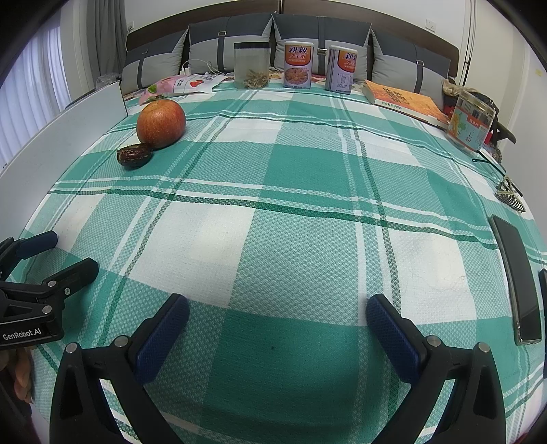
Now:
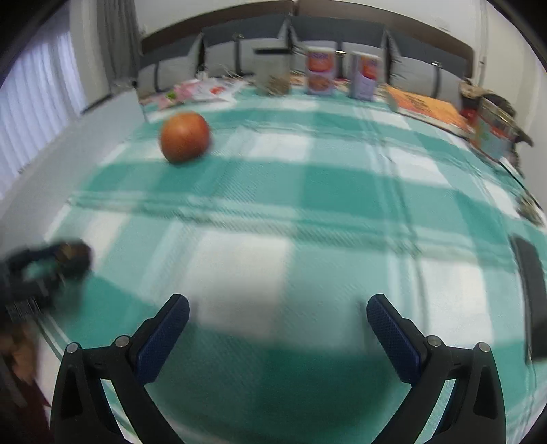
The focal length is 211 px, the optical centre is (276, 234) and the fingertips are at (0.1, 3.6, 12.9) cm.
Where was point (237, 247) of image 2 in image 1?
[202, 219]
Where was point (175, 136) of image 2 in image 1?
[151, 122]
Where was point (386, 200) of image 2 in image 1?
[356, 179]
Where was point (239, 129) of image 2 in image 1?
[215, 118]
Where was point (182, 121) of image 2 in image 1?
[159, 107]
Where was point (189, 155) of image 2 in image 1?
[164, 140]
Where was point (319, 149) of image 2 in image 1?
[291, 134]
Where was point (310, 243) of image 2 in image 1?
[276, 215]
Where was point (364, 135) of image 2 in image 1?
[338, 123]
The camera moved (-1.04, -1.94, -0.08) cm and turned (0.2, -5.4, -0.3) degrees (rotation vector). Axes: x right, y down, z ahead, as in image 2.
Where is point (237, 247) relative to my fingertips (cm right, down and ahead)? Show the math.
In image 1: (202, 219)
Lens distortion: small
With the camera's turn undone = (202, 219) rotated by (-0.2, 5.4, 0.3) degrees = (224, 220)
Parallax in y = 220 - 247 = -27 px
Pixels from centre = 220 - 234 = -14 px
Depth = (focal length * move down - pixels from centre * move ahead) / parallax = (211 * (-1.94) - (-14) * (-0.08)) / (-27) = (-409.34 - 1.12) / (-27) = -410.46 / (-27) = 15.2 cm
Right of the camera = (x - centre x) * depth / focal length = (237 - 276) * 15.2 / 211 = -2.8 cm
Down from the camera = (y - centre y) * depth / focal length = (247 - 234) * 15.2 / 211 = 0.9 cm
Offset = (right, down, depth) - fingertips = (-2.8, 0.9, 15.2) - (0.1, 3.6, 12.9) = (-2.9, -2.7, 2.3) cm
Between the fingers? no
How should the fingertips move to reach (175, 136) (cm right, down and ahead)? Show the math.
In image 1: (151, 122)
Lens distortion: too large to triangulate
Estimated depth ~ 20.0 cm
Right of the camera ~ -11.5 cm
Down from the camera ~ -11.1 cm
Offset = (right, down, depth) - fingertips = (-11.5, -11.1, 20.0) - (0.1, 3.6, 12.9) = (-11.6, -14.7, 7.1) cm
Between the fingers? no
